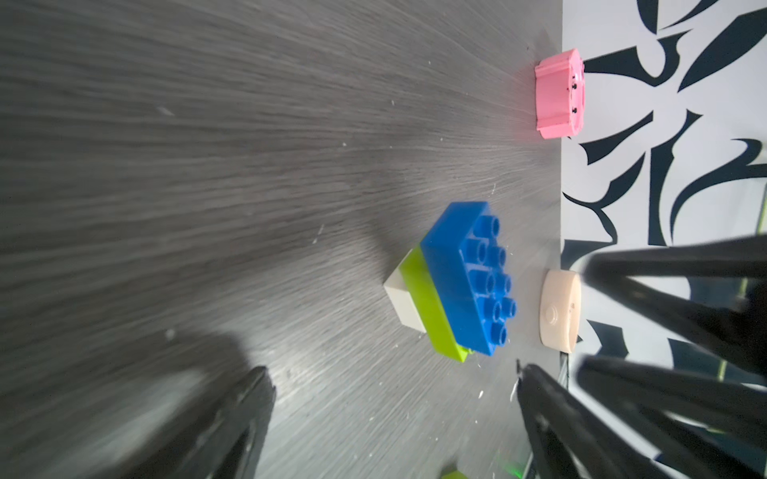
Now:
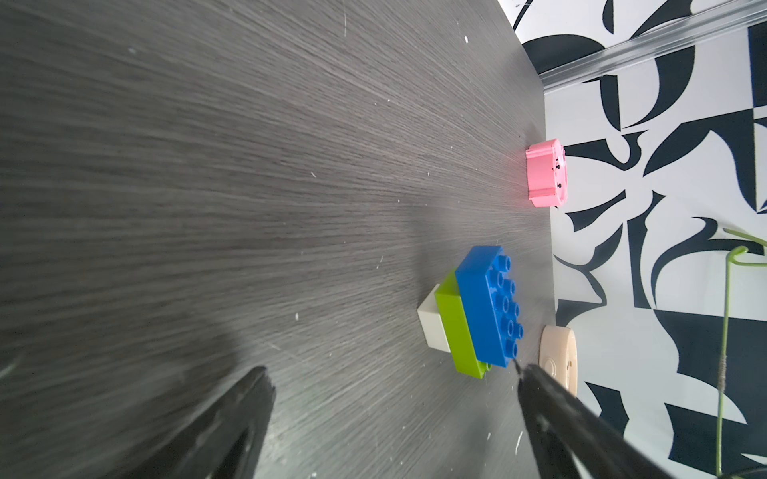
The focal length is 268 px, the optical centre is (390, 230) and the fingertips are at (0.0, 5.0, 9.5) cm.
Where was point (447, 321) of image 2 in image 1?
[418, 301]
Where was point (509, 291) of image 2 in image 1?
[497, 263]
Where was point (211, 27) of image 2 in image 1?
out of view
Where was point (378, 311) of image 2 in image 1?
[321, 298]
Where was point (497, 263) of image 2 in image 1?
[479, 228]
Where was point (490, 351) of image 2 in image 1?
[472, 337]
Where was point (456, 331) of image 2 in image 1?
[429, 312]
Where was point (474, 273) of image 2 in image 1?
[446, 245]
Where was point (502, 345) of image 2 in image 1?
[486, 332]
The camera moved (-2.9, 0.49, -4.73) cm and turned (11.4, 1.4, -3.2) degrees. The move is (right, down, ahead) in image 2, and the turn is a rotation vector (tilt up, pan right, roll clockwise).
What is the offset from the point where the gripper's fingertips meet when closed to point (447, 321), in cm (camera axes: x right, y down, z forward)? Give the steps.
Same point in image 1: (418, 301)
Lens distortion: small
Corrected for the turn = (418, 301) rotated by (-11.4, -1.4, 3.2) degrees = (407, 363)
Disparity in y = 363 - 321 = 42 px
Pixels from centre = 363 - 230 = 133 px
Depth = (focal length * move down - pixels from centre * move ahead) / disparity = (268 * 0.49 - 133 * (-4.73)) / 42 = (131.32 - (-629.09)) / 42 = 760.41 / 42 = 18.1 cm
Right of the camera ~ 3.9 cm
Down from the camera ~ 5.8 cm
From the fingertips = (right, down, depth) - fingertips = (3.9, 5.8, 18.1) - (0.0, 5.0, 9.5) = (3.9, 0.8, 8.6) cm
Is that point where the fingertips would close? no
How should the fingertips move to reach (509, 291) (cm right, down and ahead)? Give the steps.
Same point in image 1: (497, 263)
Lens distortion: small
Corrected for the turn = (497, 263) rotated by (-11.4, -1.4, 3.2) degrees = (491, 325)
Disparity in y = 325 - 291 = 34 px
Pixels from centre = 325 - 230 = 95 px
Depth = (focal length * move down - pixels from centre * move ahead) / disparity = (268 * 0.49 - 95 * (-4.73)) / 34 = (131.32 - (-449.35)) / 34 = 580.67 / 34 = 17.1 cm
Right of the camera ~ 7.6 cm
Down from the camera ~ 3.7 cm
From the fingertips = (right, down, depth) - fingertips = (7.6, 3.7, 17.1) - (0.0, 5.0, 9.5) = (7.6, -1.3, 7.6) cm
Is that point where the fingertips would close? no
